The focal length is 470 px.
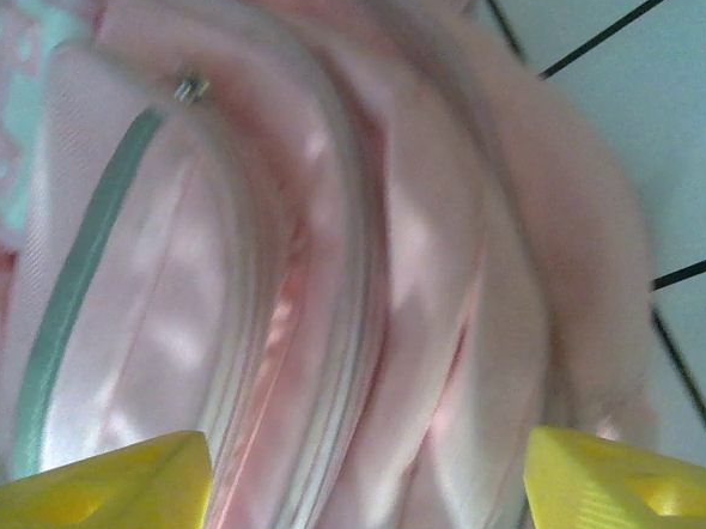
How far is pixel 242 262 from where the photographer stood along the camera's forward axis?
0.13 meters

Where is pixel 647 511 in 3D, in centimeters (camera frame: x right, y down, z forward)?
(3.8, 3.2, 5.9)

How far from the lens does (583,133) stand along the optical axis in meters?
0.19

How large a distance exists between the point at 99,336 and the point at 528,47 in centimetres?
20.9

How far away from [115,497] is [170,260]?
3.31 inches

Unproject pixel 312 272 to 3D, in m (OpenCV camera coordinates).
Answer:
(-0.012, 0.002, 0.138)

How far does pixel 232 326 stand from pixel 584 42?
0.18 metres

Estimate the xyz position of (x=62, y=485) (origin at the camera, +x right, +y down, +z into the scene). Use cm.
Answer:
(-4.4, 3.3, 7.0)

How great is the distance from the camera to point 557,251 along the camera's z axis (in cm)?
18.3

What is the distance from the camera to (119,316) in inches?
5.79

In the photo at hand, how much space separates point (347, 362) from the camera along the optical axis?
0.13 metres

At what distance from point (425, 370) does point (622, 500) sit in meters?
0.07

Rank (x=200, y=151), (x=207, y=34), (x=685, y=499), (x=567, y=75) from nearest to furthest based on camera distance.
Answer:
1. (x=685, y=499)
2. (x=200, y=151)
3. (x=207, y=34)
4. (x=567, y=75)

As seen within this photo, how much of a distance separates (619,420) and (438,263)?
0.350ft

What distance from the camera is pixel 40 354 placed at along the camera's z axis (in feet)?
0.52

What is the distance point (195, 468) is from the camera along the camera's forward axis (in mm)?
86

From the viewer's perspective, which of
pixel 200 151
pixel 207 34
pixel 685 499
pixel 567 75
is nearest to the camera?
pixel 685 499

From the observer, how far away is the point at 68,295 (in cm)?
15.5

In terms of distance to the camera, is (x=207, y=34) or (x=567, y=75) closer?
(x=207, y=34)

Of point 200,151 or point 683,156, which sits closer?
point 200,151

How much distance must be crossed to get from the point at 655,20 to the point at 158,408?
0.739ft

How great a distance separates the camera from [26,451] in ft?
0.51

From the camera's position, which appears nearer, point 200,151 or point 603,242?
point 200,151
